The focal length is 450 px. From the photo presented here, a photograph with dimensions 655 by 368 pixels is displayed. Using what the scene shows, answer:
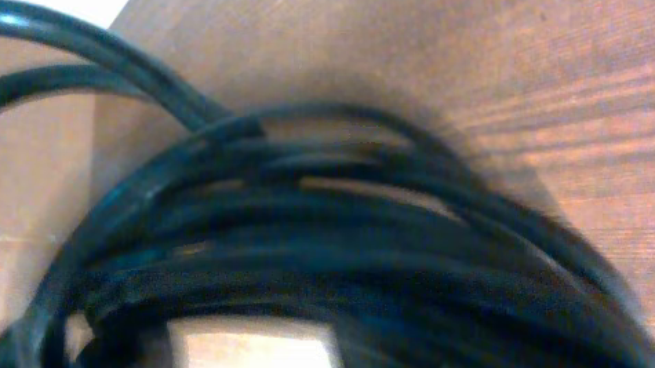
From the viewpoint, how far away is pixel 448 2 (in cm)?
26.3

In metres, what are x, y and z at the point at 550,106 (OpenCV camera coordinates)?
(0.103, -0.036, 0.216)

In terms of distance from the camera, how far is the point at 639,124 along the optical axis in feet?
0.622

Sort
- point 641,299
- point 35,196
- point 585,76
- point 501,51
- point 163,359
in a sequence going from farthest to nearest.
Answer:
point 35,196
point 501,51
point 585,76
point 641,299
point 163,359

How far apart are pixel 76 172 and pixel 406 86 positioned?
30.26 inches

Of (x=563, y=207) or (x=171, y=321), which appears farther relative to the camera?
(x=563, y=207)

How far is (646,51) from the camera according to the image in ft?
0.625

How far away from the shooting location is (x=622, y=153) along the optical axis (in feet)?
0.634

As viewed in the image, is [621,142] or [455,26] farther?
[455,26]

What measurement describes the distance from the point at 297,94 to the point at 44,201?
0.661m

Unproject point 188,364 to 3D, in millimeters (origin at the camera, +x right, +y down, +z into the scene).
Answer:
(-147, 191, 459)

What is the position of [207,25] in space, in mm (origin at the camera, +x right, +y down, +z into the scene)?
(-138, -182, 504)

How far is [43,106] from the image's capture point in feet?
2.653

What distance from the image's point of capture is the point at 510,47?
23.3cm

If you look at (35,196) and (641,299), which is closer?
(641,299)

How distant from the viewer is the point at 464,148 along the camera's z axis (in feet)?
0.812

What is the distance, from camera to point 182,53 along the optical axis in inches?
21.80

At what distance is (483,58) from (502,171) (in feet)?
0.203

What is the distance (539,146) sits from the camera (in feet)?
0.715

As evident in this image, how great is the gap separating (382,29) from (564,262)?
0.592 ft

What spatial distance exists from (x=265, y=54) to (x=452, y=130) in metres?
0.216

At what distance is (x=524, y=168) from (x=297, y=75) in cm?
20.4

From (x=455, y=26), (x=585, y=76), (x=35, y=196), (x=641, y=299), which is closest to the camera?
(x=641, y=299)
